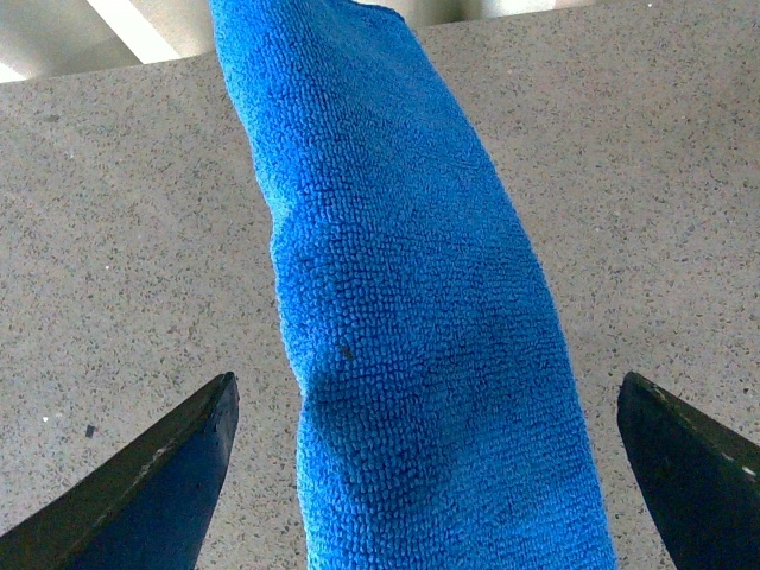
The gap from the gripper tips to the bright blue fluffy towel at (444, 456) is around 1.7cm.
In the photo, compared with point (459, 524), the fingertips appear higher.
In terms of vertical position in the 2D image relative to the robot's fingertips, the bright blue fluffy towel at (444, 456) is further down.
